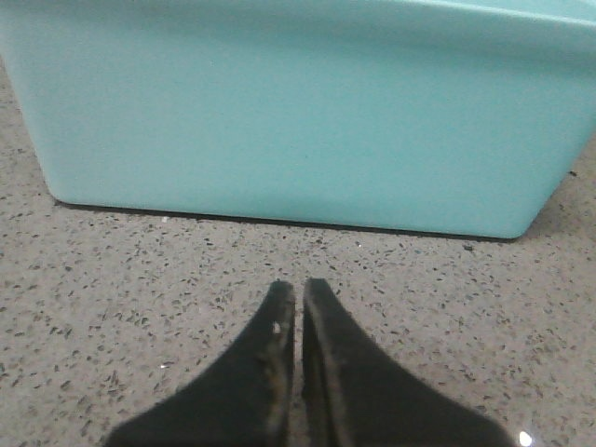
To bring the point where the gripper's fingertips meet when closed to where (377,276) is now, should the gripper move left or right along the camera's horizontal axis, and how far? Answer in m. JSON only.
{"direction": "right", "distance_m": 0.034}

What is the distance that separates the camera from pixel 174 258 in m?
0.189

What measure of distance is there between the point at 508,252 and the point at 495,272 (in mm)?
18

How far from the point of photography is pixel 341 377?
6.8 centimetres

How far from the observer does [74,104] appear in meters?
0.169

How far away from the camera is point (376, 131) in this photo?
0.589ft

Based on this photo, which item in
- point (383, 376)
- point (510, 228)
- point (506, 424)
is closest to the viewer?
point (383, 376)

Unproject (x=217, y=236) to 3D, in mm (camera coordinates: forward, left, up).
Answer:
(204, 36, -14)

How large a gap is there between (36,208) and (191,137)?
0.081 m

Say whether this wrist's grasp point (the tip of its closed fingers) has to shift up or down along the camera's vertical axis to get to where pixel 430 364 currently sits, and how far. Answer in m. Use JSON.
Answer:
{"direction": "down", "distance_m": 0.024}

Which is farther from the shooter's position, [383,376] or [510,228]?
[510,228]

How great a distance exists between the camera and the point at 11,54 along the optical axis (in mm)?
157

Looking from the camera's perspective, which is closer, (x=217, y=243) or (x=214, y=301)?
(x=214, y=301)

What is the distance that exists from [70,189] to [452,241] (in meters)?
0.174

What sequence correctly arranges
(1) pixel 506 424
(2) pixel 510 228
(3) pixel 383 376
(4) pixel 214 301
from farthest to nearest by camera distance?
(2) pixel 510 228
(4) pixel 214 301
(1) pixel 506 424
(3) pixel 383 376

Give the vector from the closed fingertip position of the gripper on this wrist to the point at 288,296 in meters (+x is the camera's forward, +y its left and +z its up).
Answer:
(-0.015, 0.002, 0.013)

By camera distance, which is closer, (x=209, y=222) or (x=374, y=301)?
(x=374, y=301)

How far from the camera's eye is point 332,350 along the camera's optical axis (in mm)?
78

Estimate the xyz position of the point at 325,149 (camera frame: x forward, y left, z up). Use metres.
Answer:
(0.184, -0.011, 0.022)

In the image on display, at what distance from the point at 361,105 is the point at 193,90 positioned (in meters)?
0.062

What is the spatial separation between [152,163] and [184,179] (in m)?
0.014

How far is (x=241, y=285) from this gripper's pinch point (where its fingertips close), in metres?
0.070

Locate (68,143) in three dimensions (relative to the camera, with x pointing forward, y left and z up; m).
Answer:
(0.180, 0.089, 0.024)

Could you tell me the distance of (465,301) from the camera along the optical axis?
0.626 feet

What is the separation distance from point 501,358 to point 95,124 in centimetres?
17.4

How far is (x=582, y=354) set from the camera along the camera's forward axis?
0.178m

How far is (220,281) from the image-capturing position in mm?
183
